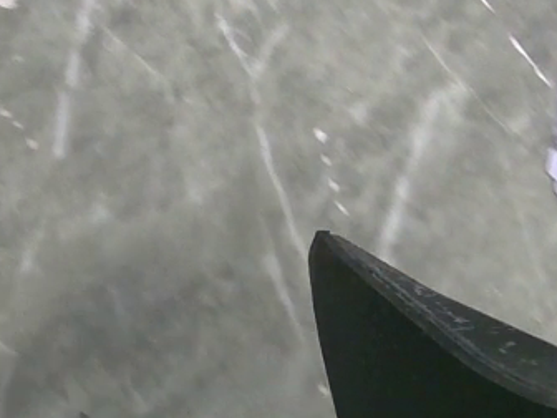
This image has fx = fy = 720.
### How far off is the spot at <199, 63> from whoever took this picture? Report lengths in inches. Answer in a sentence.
The z-distance from the camera to the spot at <199, 63> is 11.0 inches.

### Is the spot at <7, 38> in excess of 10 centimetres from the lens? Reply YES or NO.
YES

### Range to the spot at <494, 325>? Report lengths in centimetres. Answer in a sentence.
The spot at <494, 325> sits 10.4 centimetres from the camera.

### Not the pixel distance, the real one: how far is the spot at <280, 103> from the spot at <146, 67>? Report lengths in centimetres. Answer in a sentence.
Taking depth into account, the spot at <280, 103> and the spot at <146, 67> are 5.5 centimetres apart.

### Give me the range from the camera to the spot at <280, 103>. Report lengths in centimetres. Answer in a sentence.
The range from the camera to the spot at <280, 103> is 28.7 centimetres.

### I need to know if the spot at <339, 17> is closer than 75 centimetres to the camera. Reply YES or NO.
YES

